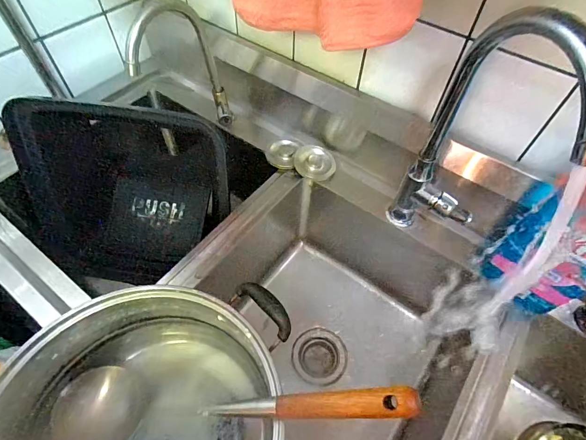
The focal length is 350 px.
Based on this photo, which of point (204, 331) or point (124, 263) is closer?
point (204, 331)

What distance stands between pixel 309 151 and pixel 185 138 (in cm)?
34.0

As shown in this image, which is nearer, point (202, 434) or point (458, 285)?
point (202, 434)

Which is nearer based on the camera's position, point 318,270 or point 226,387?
point 226,387

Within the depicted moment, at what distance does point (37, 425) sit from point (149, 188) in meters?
0.533

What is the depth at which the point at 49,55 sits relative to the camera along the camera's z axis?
29.40 inches

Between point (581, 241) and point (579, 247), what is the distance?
0.40 inches

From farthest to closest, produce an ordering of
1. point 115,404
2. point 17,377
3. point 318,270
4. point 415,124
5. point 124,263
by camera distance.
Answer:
point 318,270 > point 124,263 > point 415,124 > point 115,404 > point 17,377

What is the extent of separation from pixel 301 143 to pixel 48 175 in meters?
0.528

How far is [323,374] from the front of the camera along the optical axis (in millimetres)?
717

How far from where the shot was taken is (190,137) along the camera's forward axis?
85.5 centimetres

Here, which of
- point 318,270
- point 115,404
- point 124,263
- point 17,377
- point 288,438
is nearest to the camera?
point 17,377

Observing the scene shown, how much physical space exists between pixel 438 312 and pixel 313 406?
0.278m

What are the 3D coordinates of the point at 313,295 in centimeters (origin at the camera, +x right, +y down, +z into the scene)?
(5.6, 20.2, 93.2)

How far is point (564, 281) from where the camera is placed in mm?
481

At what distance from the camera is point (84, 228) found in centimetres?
79.6

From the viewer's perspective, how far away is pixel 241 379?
462 millimetres

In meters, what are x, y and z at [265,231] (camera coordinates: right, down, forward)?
(-0.053, 0.023, 0.690)

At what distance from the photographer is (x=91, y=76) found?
832mm

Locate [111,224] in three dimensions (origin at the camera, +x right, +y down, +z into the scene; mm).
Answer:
(-418, 10, 813)

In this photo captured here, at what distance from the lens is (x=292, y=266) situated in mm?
974

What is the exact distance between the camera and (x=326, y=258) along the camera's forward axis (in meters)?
0.856

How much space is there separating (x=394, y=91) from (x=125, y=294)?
51.4cm
